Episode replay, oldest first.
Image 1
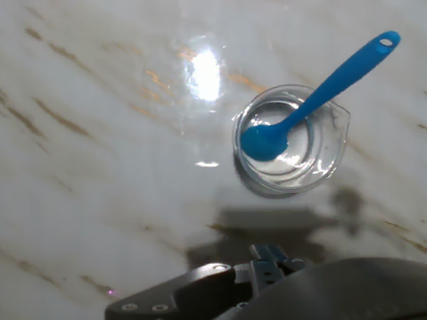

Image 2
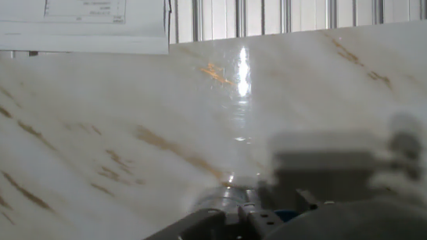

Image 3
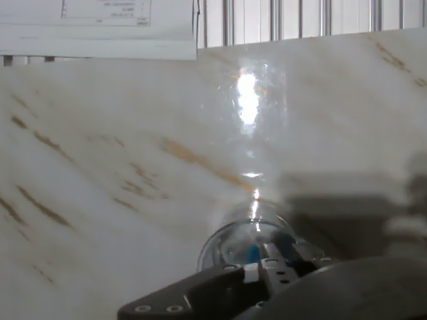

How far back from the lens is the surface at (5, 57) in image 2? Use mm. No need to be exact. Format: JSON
{"estimate_mm": 388}

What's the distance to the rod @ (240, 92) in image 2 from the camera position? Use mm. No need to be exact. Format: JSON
{"estimate_mm": 363}

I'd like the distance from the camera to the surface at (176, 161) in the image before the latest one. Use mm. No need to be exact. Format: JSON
{"estimate_mm": 371}

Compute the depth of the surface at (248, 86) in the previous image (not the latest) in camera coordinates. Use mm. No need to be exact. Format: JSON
{"estimate_mm": 362}

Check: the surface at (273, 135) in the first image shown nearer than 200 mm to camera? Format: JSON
{"estimate": false}

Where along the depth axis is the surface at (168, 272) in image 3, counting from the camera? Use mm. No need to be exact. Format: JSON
{"estimate_mm": 402}

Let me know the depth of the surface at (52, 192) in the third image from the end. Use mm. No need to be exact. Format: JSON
{"estimate_mm": 424}

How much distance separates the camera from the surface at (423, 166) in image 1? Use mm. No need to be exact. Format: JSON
{"estimate_mm": 427}

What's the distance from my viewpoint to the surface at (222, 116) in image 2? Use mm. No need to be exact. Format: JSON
{"estimate_mm": 365}

